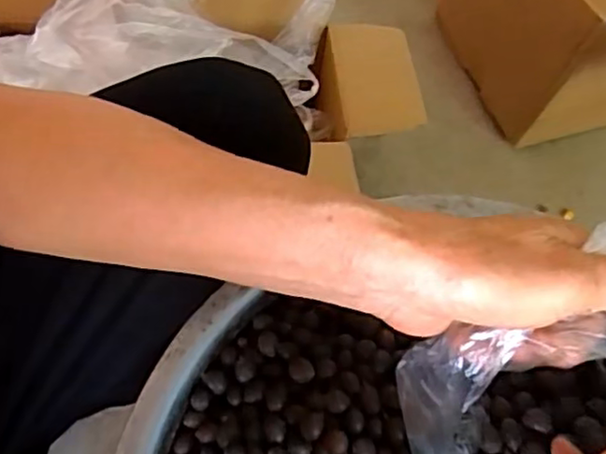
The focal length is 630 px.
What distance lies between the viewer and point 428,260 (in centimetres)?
26.4

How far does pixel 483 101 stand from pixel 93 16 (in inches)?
19.82

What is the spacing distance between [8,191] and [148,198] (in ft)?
0.218

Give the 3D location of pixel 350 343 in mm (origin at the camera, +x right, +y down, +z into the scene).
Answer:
(28, 67, 405)

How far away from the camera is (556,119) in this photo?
2.483 ft

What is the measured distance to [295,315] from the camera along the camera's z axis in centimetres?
43.1

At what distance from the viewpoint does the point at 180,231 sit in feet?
0.933

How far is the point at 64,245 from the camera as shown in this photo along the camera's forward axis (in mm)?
298

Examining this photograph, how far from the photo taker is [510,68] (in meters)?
0.751

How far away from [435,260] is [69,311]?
205mm

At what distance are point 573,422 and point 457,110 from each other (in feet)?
1.823

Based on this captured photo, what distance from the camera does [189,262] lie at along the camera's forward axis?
29.5 centimetres

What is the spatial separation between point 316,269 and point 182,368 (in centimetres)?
14.3

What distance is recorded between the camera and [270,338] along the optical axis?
40.7 cm

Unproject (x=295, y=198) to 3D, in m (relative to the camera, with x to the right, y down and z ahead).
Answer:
(-0.004, -0.014, 0.275)

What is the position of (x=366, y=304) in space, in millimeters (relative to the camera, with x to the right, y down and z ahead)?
(27, 31, 287)

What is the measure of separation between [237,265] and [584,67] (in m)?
0.525

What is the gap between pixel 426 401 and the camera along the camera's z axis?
1.159ft
